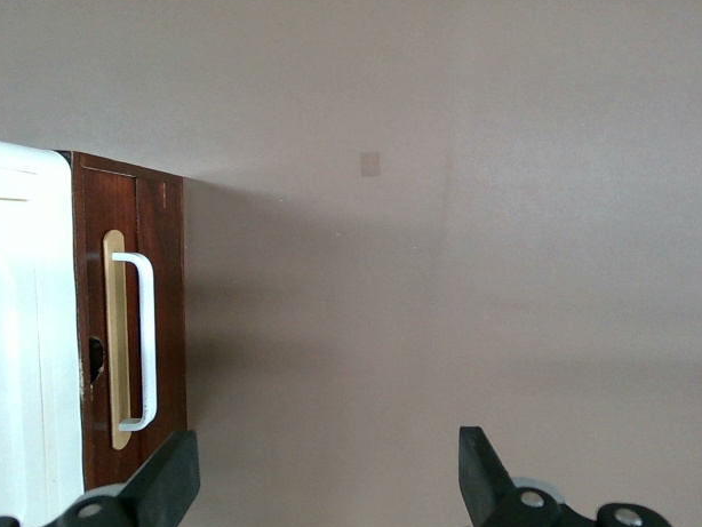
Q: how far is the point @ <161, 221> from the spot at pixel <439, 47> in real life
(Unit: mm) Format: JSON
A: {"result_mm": 374}
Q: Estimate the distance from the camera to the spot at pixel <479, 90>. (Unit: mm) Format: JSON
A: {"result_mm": 518}
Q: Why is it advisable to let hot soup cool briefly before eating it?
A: Allowing it to cool helps to prevent burns to the mouth and tongue.
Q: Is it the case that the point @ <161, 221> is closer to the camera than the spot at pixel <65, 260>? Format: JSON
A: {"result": false}
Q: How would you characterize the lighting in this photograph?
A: Dim and uneven, with soft shadows
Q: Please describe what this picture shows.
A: The picture shows a dark brown wooden piece with a white front panel and a white handle on its side, set against a plain pale wall, with two dark gripper fingers at the bottom edge.
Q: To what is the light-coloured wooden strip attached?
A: The dark brown wooden surface
